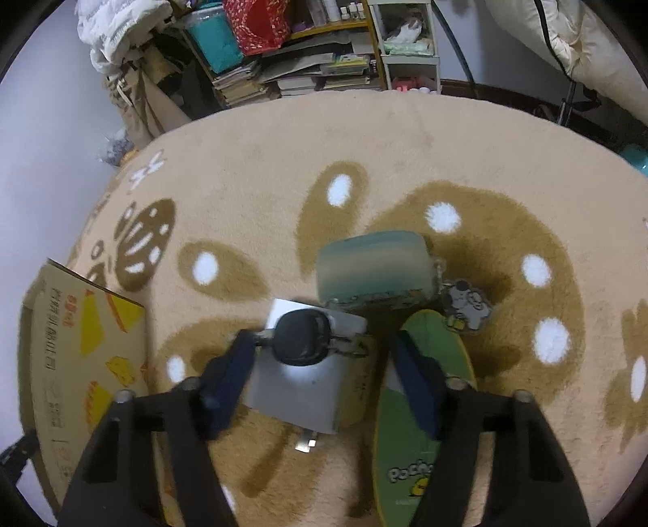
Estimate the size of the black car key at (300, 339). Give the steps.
Physical span ≈ 2.7 cm
Opposite edges: (296, 309), (304, 366)
Span in the image = sqrt((304 - 296)^2 + (366 - 309)^2) = 58 px
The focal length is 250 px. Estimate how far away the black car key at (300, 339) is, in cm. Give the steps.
Depth = focal length * physical span / span in the image = 250 * 2.7 / 58 = 11.6 cm
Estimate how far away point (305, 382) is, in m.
0.110
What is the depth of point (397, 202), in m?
0.160
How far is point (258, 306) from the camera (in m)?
0.158
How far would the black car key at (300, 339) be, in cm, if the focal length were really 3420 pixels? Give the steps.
Depth = focal length * physical span / span in the image = 3420 * 2.7 / 58 = 159.2 cm
